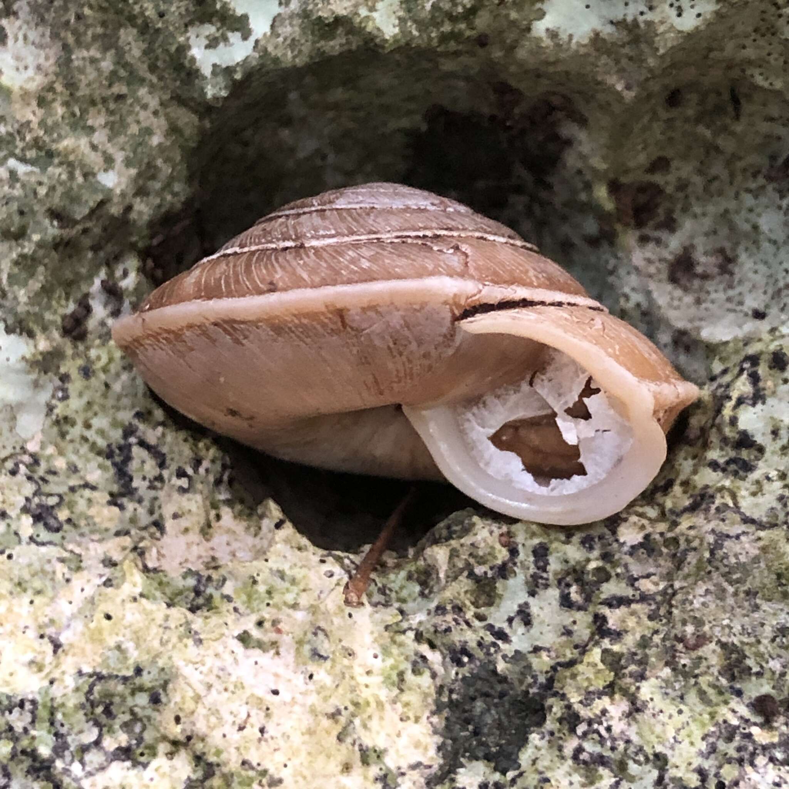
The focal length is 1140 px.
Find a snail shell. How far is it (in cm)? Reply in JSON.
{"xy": [413, 356], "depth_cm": 4.8}
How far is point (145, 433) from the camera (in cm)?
5.4
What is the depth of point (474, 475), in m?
0.053
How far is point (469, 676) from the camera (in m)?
0.049
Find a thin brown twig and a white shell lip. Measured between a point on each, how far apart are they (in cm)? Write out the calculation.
Thin brown twig: pixel (374, 555), depth ≈ 5.3 cm
White shell lip: pixel (566, 502), depth ≈ 5.1 cm
Gap in the image plane ≈ 0.9 cm
Depth gap = 5.3 - 5.1 = 0.2 cm
Distance = sqrt(gap in the image plane^2 + depth gap^2) = sqrt(0.9^2 + 0.2^2) = 0.9 cm
